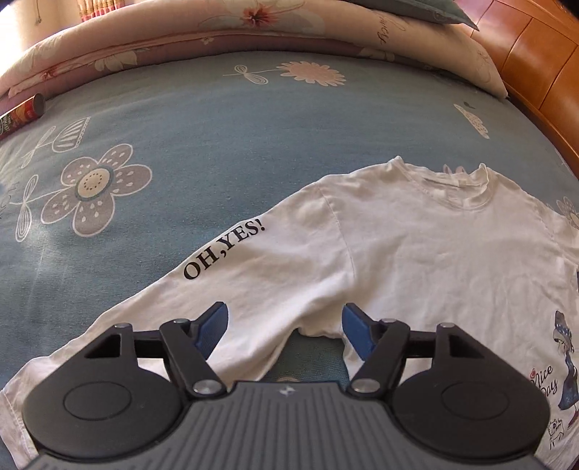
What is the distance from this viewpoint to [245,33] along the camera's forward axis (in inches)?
20.54

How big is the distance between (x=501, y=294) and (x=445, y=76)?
2.626 feet

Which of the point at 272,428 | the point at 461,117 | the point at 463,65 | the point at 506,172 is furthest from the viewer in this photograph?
the point at 463,65

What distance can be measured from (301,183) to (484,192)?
0.282m

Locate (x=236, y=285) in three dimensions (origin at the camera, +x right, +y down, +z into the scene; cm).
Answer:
(-4.2, 3.6, 22.6)

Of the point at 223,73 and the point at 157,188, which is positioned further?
the point at 223,73

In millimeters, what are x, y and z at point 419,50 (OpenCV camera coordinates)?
(384, -558, 553)

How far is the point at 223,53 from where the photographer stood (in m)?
0.562

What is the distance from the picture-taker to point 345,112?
1.329ft

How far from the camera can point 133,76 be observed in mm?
490

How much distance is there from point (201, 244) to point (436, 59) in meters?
0.844

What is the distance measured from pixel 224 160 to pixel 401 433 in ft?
1.059

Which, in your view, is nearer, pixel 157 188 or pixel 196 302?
pixel 196 302

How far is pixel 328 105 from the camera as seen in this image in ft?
1.360

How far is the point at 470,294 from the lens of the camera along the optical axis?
24.0 cm

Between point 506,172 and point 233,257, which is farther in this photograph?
point 506,172

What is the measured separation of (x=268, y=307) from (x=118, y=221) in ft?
0.633

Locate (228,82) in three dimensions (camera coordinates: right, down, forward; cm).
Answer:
(-11.1, -31.3, 44.7)

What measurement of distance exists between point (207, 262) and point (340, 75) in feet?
1.685

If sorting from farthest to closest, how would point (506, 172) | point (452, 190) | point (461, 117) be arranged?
point (461, 117)
point (506, 172)
point (452, 190)

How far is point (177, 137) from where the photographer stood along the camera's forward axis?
0.339 meters

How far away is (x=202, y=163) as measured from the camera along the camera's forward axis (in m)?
0.311

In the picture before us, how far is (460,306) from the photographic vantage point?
0.233 m
